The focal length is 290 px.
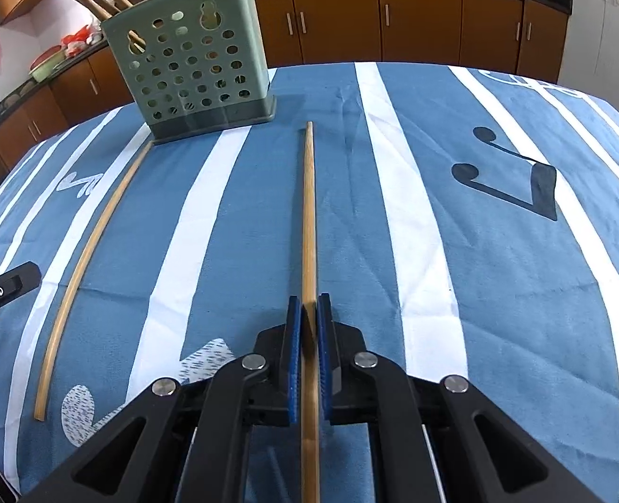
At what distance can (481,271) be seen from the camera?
132 millimetres

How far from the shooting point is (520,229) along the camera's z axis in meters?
0.143

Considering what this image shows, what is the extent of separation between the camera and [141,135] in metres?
0.279

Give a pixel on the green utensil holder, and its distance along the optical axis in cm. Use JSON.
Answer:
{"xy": [197, 76], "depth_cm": 20.3}

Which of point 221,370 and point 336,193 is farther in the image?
point 336,193

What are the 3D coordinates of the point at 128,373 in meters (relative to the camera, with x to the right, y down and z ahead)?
(-0.093, 0.065, 0.121)

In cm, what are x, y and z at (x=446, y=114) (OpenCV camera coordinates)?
(12.7, -12.4, 22.6)

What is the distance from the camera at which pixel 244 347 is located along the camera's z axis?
0.126 metres

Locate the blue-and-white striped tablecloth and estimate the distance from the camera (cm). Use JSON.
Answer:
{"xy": [523, 279], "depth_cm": 12.5}

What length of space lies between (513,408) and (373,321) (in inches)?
3.16

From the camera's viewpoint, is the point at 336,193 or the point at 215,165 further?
the point at 215,165

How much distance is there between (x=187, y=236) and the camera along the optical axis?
6.75 inches

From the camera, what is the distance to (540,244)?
0.134 m

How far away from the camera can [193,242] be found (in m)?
0.168

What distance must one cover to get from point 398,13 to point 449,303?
1.392 meters

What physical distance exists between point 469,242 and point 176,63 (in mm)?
257

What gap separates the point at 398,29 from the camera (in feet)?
3.283

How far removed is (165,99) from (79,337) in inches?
8.33

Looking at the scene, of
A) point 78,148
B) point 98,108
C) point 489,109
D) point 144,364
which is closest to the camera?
point 144,364

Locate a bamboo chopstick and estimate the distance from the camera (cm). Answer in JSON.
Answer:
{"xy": [308, 208], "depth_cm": 16.7}
